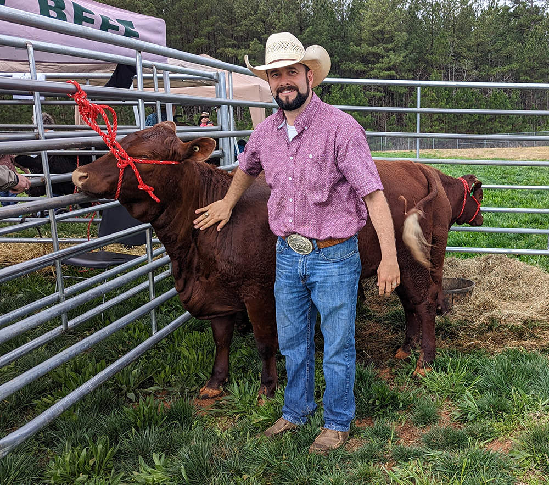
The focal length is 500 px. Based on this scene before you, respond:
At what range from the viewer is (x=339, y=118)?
101 inches

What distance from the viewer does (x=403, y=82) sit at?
18.2 feet

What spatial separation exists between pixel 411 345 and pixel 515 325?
3.39 ft

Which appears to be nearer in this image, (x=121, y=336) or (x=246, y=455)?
(x=246, y=455)

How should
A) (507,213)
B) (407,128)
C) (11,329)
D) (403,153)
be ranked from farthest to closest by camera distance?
(407,128) > (403,153) > (507,213) > (11,329)

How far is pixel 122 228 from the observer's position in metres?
4.83

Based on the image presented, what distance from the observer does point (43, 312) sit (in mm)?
2596

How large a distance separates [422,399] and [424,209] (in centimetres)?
138

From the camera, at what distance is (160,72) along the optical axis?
7.61m

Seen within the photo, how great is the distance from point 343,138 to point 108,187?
1.34 meters

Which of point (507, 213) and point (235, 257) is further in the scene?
point (507, 213)

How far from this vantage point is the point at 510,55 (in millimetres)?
47344

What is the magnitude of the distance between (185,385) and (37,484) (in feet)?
3.89

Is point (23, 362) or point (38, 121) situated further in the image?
point (23, 362)

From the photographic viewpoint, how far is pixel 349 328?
270 cm

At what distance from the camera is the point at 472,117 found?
3634 centimetres

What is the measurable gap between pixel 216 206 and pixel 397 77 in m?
47.1

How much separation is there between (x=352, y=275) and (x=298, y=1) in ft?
167

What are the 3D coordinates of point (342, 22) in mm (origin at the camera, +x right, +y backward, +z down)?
(6776, -50094, -21948)

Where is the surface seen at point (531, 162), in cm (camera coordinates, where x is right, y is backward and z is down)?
(273, -531, -85)

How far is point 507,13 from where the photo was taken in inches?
1987

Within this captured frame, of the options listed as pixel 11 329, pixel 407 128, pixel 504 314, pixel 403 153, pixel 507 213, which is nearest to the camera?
pixel 11 329

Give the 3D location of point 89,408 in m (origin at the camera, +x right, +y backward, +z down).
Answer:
(-1.16, -3.16, 1.04)
